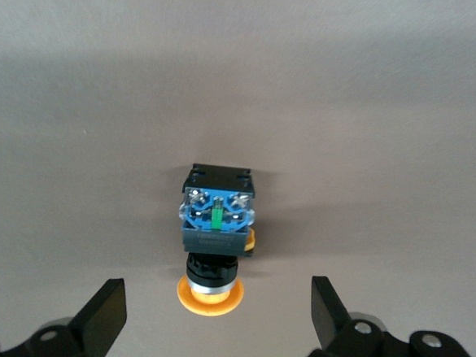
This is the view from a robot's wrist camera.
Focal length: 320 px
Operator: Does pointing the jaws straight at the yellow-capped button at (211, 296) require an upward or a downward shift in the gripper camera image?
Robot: Down, in its own frame.
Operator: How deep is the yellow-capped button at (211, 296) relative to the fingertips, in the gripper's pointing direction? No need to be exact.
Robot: Around 0.01 m to go.
